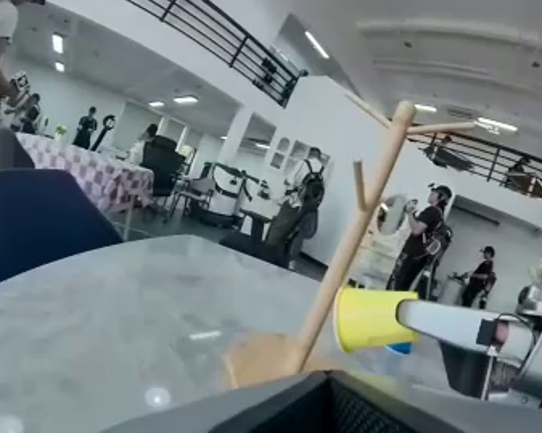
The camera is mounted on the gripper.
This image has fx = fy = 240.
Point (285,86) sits 19.2 ft from the camera.
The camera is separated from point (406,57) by 19.4 ft.
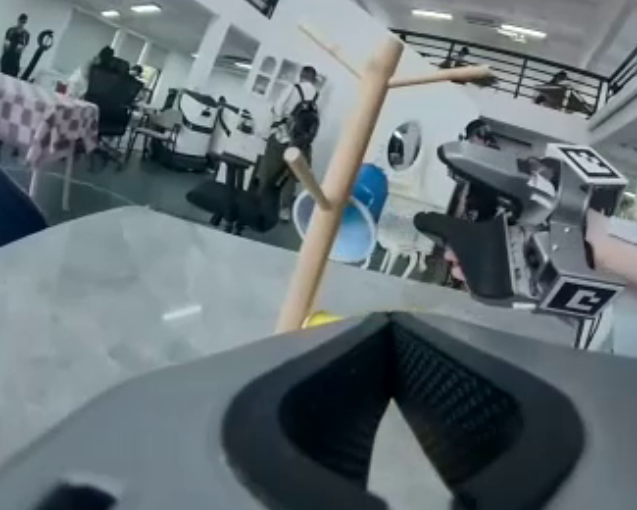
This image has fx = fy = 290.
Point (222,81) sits 22.0 ft from the camera.
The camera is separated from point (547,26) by 15.1 ft.
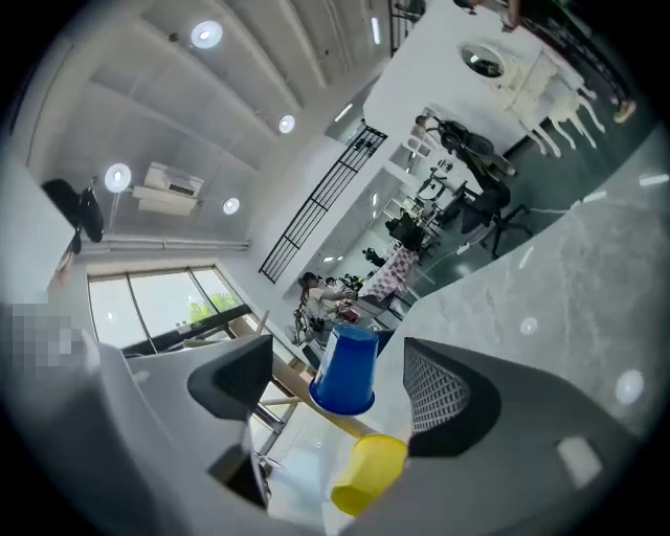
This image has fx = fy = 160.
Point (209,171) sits 11.8 ft from the camera.
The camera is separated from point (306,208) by 16.2 ft.
